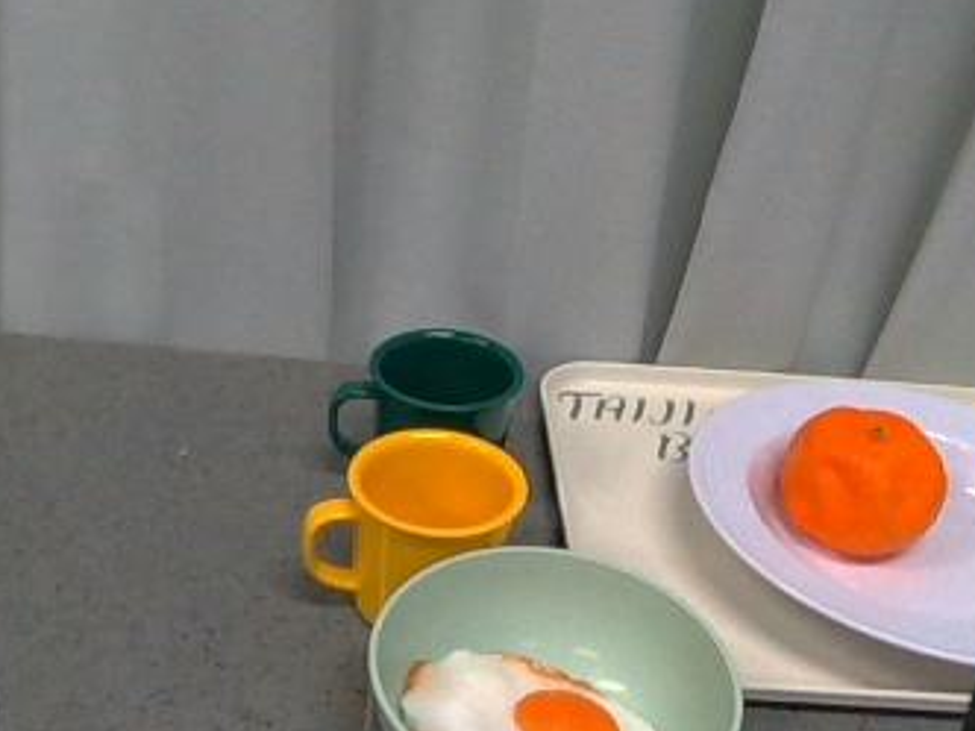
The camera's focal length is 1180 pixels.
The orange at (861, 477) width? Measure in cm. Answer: Approx. 7.3cm.
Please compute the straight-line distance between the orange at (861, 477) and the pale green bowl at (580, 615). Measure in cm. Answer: Approx. 17.1cm.
